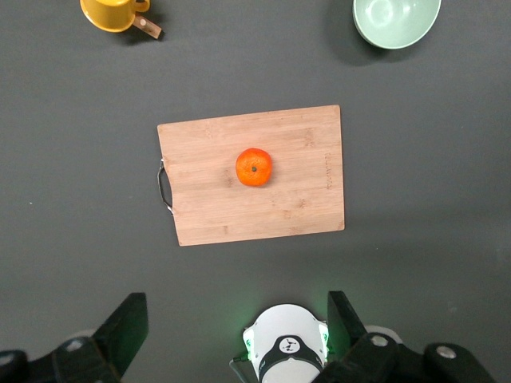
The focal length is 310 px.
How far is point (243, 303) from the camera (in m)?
0.66
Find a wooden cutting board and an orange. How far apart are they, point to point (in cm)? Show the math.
Wooden cutting board: pixel (300, 201), depth ≈ 59.3 cm
Orange: pixel (254, 161), depth ≈ 51.9 cm
Offset in the image plane ≈ 11.1 cm
Depth offset = 59.3 − 51.9 = 7.4 cm
Straight-line distance = √(offset in the image plane² + depth offset²) = √(11.1² + 7.4²) = 13.3 cm
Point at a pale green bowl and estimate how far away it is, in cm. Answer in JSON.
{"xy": [393, 24], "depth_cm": 51.5}
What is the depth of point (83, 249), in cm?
62.8
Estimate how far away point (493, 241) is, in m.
0.63
